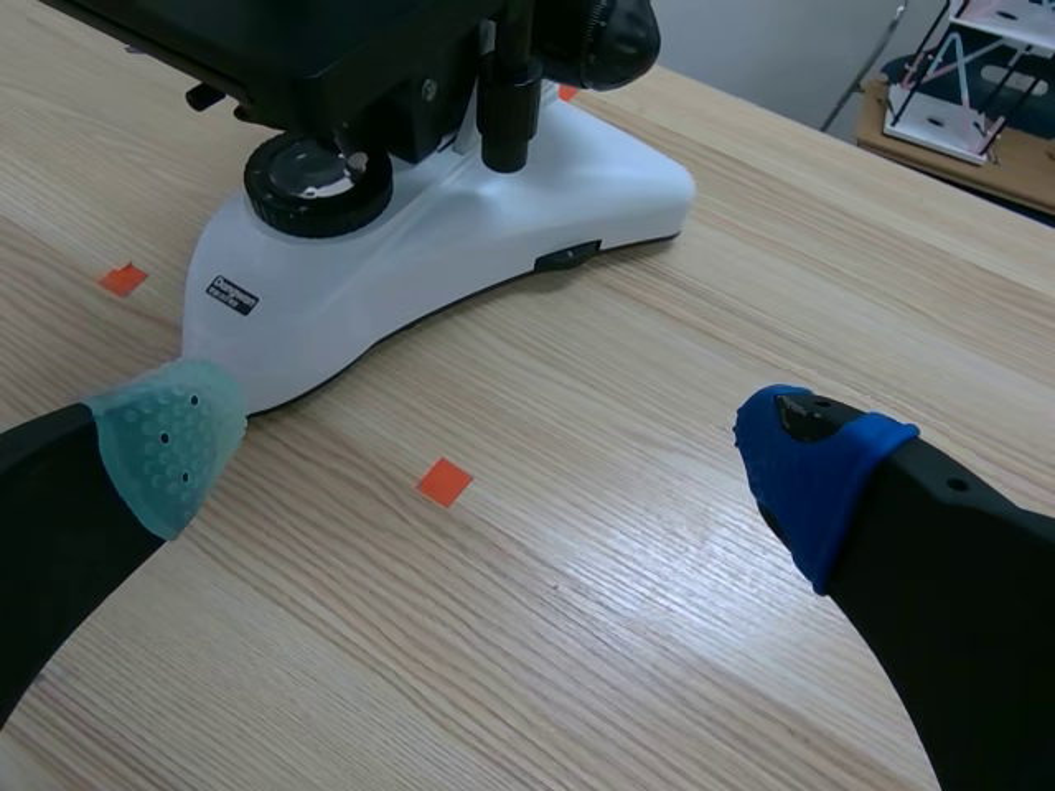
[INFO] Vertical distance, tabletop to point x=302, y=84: 173 mm
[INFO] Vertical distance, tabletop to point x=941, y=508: 216 mm
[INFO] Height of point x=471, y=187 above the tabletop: 62 mm
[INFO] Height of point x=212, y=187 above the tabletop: 0 mm
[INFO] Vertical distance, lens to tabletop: 280 mm
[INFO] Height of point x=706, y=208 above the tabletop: 0 mm
